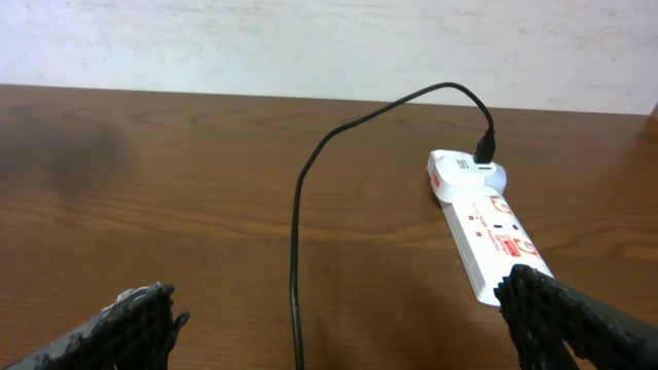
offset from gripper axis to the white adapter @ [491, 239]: right: 0.141 m, down: 0.091 m
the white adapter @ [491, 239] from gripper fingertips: 0.238 m
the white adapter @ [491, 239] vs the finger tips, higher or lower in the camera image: higher
